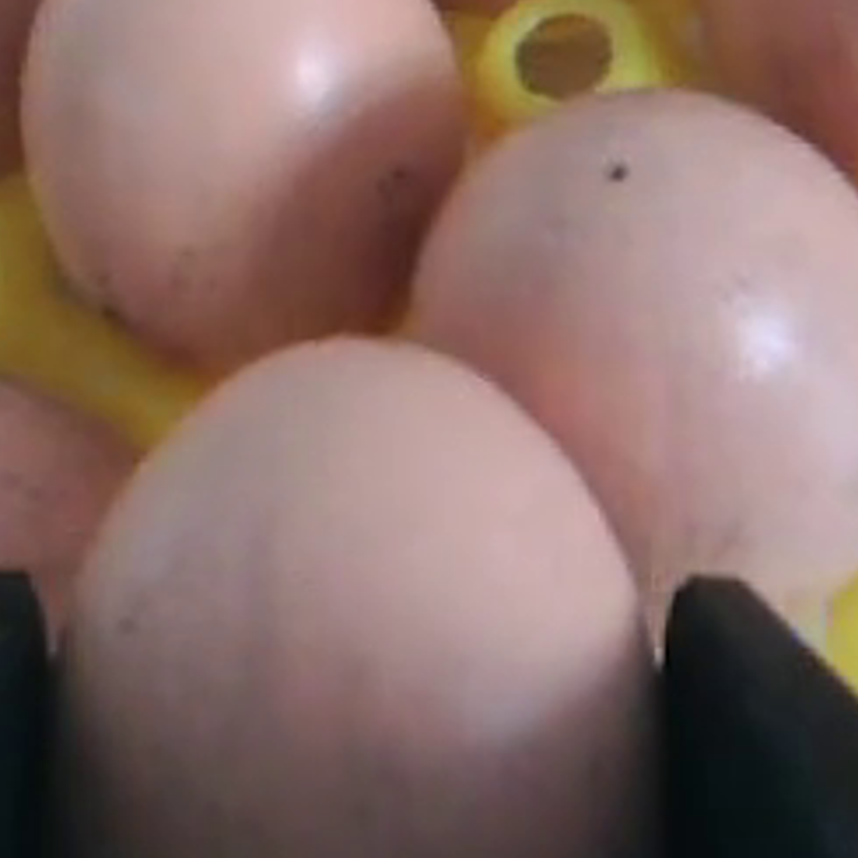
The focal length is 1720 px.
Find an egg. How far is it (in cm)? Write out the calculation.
Location: (358, 740)
Endpoints: (57, 745), (653, 745)
Apparent span = 653 - 57 = 596 px
Real span ≈ 3.6 cm
Depth = focal length × real span / apparent span = 1720 × 3.6 / 596 = 10.4 cm
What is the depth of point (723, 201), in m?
0.13
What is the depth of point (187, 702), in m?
0.10
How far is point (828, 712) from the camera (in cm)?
9.6
